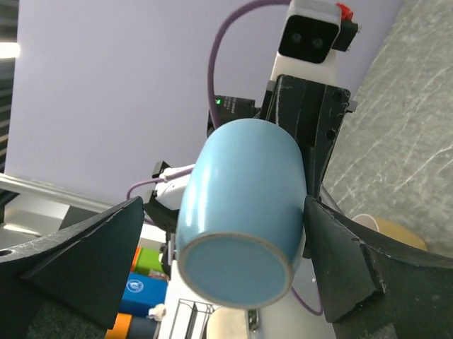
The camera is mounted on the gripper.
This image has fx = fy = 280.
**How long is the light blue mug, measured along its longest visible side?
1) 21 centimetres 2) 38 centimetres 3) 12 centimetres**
3)

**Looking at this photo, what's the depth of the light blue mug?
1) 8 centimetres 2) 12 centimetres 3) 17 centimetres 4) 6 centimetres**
2)

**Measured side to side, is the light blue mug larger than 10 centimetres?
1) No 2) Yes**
1)

